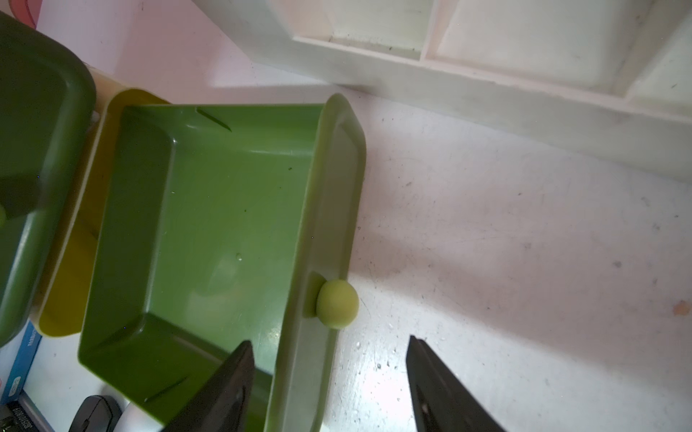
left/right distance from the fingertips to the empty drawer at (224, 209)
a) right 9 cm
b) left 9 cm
b) left 9 cm

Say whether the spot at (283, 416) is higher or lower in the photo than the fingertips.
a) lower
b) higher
a) lower

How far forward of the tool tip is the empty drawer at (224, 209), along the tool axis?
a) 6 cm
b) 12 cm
b) 12 cm

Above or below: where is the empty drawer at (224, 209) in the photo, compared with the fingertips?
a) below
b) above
b) above

